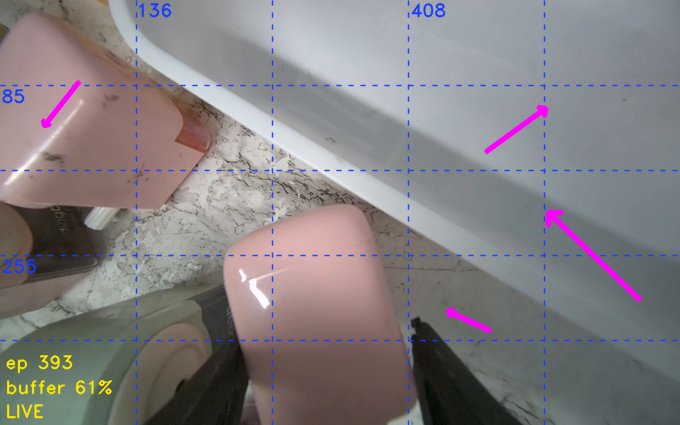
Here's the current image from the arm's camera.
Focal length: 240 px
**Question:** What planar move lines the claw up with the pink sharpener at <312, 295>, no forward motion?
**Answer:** left by 0.006 m, then up by 0.031 m

